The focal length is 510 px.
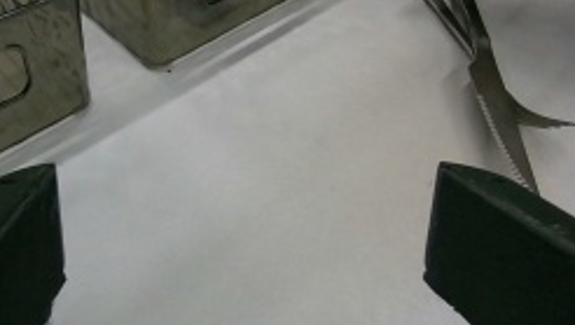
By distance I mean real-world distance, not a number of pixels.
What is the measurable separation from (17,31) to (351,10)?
0.763 ft

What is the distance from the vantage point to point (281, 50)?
324mm

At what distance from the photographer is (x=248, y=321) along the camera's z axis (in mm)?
214

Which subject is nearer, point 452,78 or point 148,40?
point 148,40

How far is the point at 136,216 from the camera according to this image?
0.23 meters

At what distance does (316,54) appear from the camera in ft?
1.07

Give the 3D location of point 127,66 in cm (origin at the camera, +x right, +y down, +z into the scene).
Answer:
(-9.5, -5.7, 29.0)

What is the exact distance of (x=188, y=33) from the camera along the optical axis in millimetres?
289

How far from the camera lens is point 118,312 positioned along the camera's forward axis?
0.20 meters

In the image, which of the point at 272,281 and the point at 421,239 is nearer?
the point at 272,281

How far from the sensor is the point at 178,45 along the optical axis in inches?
11.41

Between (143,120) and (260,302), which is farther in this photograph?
(143,120)

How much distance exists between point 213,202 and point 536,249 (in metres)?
0.18

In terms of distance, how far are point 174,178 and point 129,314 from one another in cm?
7.2

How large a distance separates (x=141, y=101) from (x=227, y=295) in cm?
12.1

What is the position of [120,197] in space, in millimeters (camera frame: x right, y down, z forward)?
(-81, 17, 237)

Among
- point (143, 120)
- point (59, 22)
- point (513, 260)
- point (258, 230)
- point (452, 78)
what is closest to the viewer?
point (513, 260)

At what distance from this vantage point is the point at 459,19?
369mm

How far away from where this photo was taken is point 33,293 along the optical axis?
7.8 cm

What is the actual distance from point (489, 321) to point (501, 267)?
0.01 metres

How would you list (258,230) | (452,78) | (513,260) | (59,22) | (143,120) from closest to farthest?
(513,260), (59,22), (258,230), (143,120), (452,78)

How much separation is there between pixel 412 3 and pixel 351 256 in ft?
0.71

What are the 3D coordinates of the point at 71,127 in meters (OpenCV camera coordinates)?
(-0.114, -0.019, 0.255)
